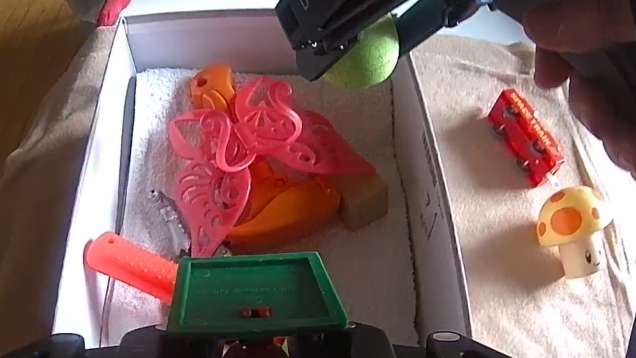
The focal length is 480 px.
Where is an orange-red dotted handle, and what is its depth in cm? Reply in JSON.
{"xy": [133, 264], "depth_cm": 25.8}
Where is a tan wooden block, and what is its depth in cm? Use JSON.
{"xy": [362, 200], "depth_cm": 29.5}
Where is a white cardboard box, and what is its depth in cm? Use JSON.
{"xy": [432, 162], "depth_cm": 25.6}
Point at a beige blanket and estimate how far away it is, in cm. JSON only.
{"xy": [522, 302], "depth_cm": 32.3}
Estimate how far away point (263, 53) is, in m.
0.347
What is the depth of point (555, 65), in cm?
13.2
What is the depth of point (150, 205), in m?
0.320
